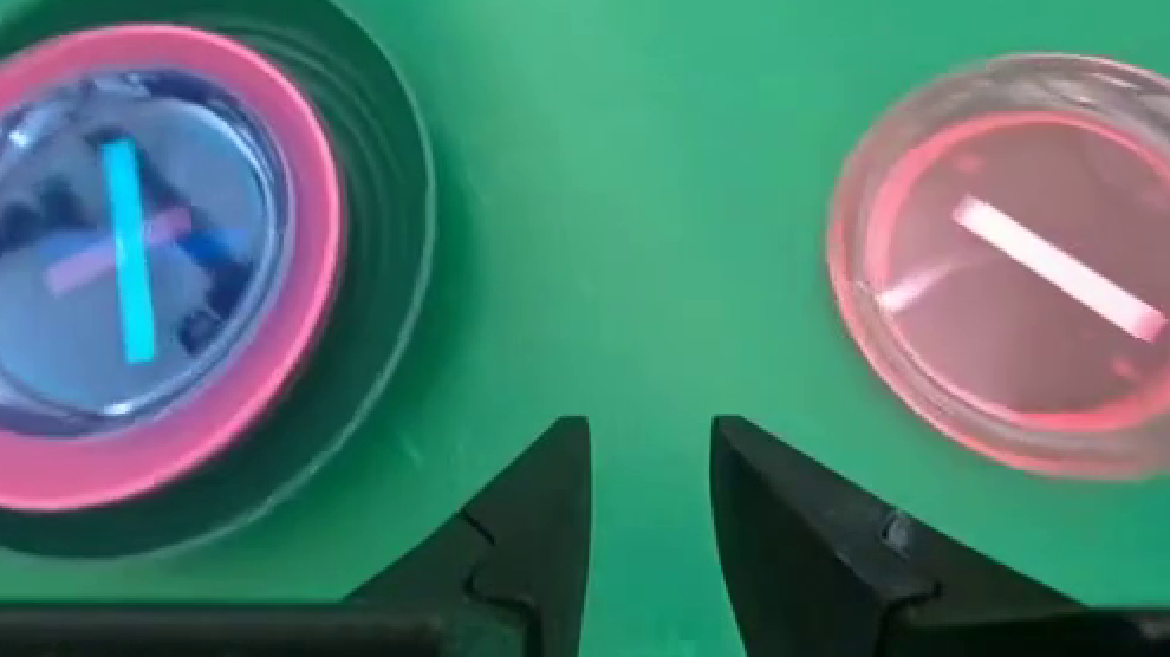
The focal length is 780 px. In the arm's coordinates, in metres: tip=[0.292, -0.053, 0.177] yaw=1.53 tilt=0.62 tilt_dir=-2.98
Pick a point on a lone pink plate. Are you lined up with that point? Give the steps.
Lone pink plate: pixel (1064, 261)
Going straight down, the gripper lands at: (671, 486)
Error right in the image ≈ 0.144 m
Error up in the image ≈ 0.079 m
Image right, in the arm's axes = (cos(yaw), sin(yaw)) = (cos(1.53), sin(1.53)) = (0.041, 0.999)
Image up, in the arm's axes = (-sin(yaw), cos(yaw)) = (-0.999, 0.041)
Move = error right * image right + error up * image up = 0.144 * (0.041, 0.999) + 0.079 * (-0.999, 0.041) = (-0.073, 0.147) m
New position = tip + move = (0.292, -0.053) + (-0.073, 0.147) = (0.219, 0.094) m
Distance to move = sqrt((-0.073)^2 + 0.147^2) = 0.164 m
Lined up (within 0.02 m)? 0.164 >= 0.02, so no
